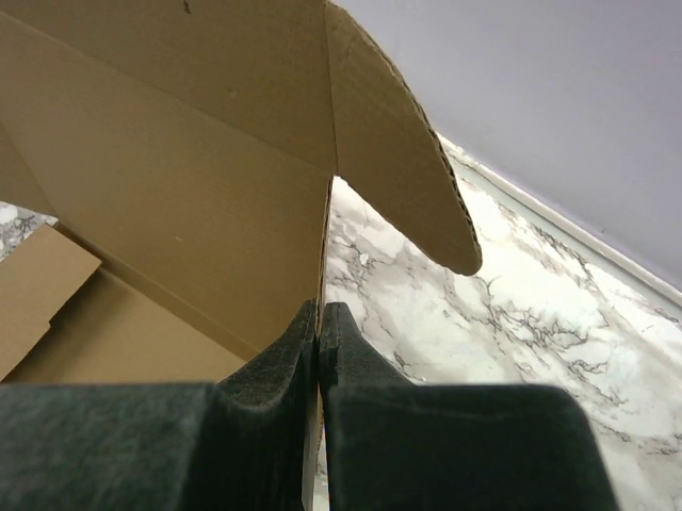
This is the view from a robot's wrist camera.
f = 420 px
Query: The spot at pixel [587, 438] further away than the spot at pixel [396, 112]?
Result: Nope
Query: Need the farther of the spot at pixel [169, 176] and the spot at pixel [573, 244] from the camera.
Result: Between the spot at pixel [169, 176] and the spot at pixel [573, 244], the object deeper in the scene is the spot at pixel [573, 244].
Query: is the spot at pixel [497, 196] more distant from the lens than the spot at pixel [603, 137]
Result: Yep
Query: Checking: how far is the spot at pixel [573, 244] from the spot at pixel [169, 176]?
Result: A straight line from the spot at pixel [573, 244] to the spot at pixel [169, 176] would be 37.8cm long.
